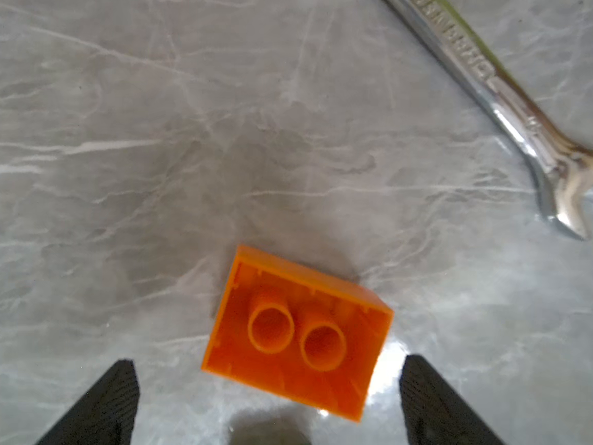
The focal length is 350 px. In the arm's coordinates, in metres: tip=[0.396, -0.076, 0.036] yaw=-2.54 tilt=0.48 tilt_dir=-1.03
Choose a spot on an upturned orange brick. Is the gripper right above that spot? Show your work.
Upturned orange brick: at (296, 335)
Spot straight below the gripper: (263, 371)
Gap right in the picture: about 0.010 m
Gap up in the picture: about 0.008 m
Picture right, in the arm's axes = (cos(yaw), sin(yaw)) = (cos(-2.54), sin(-2.54)) = (-0.824, -0.566)
Picture up, in the arm's axes = (-sin(yaw), cos(yaw)) = (0.566, -0.824)
Move = gap right * picture right + gap up * picture up = 0.010 * (-0.824, -0.566) + 0.008 * (0.566, -0.824) = (-0.004, -0.012) m
Goal = tip + move = (0.396, -0.076) + (-0.004, -0.012) = (0.392, -0.088) m
Distance to move = sqrt((-0.004)^2 + (-0.012)^2) = 0.013 m
Lined up (within 0.02 m)? 0.013 < 0.02, so yes
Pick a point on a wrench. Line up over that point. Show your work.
Wrench: at (458, 53)
Spot straight below the gripper: (263, 371)
Gap right in the picture: about 0.068 m
Gap up in the picture: about 0.093 m
Picture right, in the arm's axes = (cos(yaw), sin(yaw)) = (cos(-2.54), sin(-2.54)) = (-0.824, -0.566)
Picture up, in the arm's axes = (-sin(yaw), cos(yaw)) = (0.566, -0.824)
Move = gap right * picture right + gap up * picture up = 0.068 * (-0.824, -0.566) + 0.093 * (0.566, -0.824) = (-0.003, -0.115) m
Goal = tip + move = (0.396, -0.076) + (-0.003, -0.115) = (0.393, -0.191) m
Distance to move = sqrt((-0.003)^2 + (-0.115)^2) = 0.115 m
Lined up before the move (within 0.02 m)? 0.115 >= 0.02, so no
